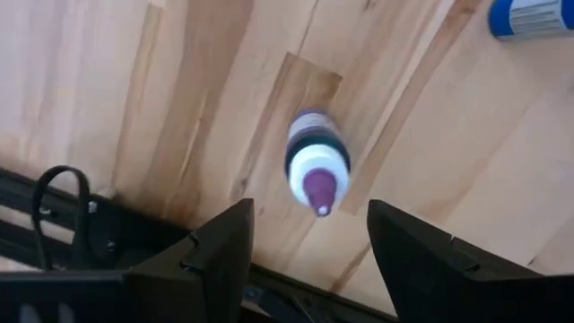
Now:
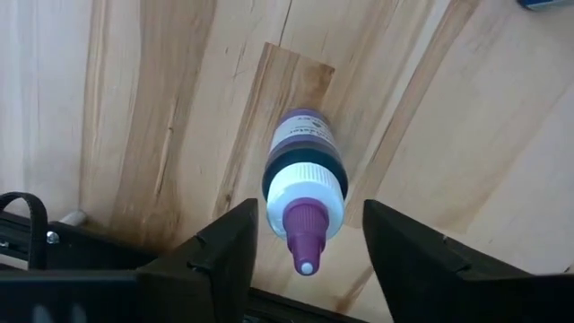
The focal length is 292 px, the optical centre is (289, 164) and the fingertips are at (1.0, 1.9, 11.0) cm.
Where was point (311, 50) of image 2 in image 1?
[324, 61]
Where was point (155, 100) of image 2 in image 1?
[190, 94]
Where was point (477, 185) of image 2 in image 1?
[460, 178]
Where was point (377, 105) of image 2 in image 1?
[377, 107]
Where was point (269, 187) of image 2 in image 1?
[289, 168]
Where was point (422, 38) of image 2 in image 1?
[416, 55]
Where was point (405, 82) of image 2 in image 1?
[401, 90]
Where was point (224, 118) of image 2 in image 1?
[247, 113]
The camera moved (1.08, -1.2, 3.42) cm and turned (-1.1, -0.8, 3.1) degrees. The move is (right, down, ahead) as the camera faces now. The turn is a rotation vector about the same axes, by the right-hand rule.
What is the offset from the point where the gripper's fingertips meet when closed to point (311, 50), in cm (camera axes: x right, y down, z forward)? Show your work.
In image 1: (324, 61)
Lens distortion: small
Corrected for the turn = (324, 61) rotated by (1.1, 0.8, -3.1) degrees = (323, 53)
Parallax in x = 323 - 311 = 12 px
Pixels from centre = 323 - 289 = 34 px
Depth = (focal length * move right - pixels from centre * move ahead) / parallax = (292 * 1.08 - 34 * 3.42) / 12 = (315.36 - 116.28) / 12 = 199.08 / 12 = 16.6 cm
Right of the camera = (x - centre x) * depth / focal length = (311 - 289) * 16.6 / 292 = 1.3 cm
Down from the camera = (y - centre y) * depth / focal length = (50 - 164) * 16.6 / 292 = -6.5 cm
Offset = (right, down, depth) - fingertips = (1.3, -6.5, 16.6) - (1.0, 1.9, 11.0) = (0.3, -8.4, 5.6) cm
Between the fingers? no
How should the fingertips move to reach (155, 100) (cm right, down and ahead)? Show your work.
In image 1: (190, 94)
Lens distortion: small
Corrected for the turn = (190, 94) rotated by (1.1, 0.8, -3.1) degrees = (190, 94)
Parallax in x = 190 - 155 = 35 px
Pixels from centre = 190 - 289 = -99 px
Depth = (focal length * move right - pixels from centre * move ahead) / parallax = (292 * 1.08 - (-99) * 3.42) / 35 = (315.36 - (-338.58)) / 35 = 653.94 / 35 = 18.7 cm
Right of the camera: about -8.7 cm
Down from the camera: about -4.2 cm
Offset = (right, down, depth) - fingertips = (-8.7, -4.2, 18.7) - (1.0, 1.9, 11.0) = (-9.7, -6.1, 7.7) cm
Between the fingers? no
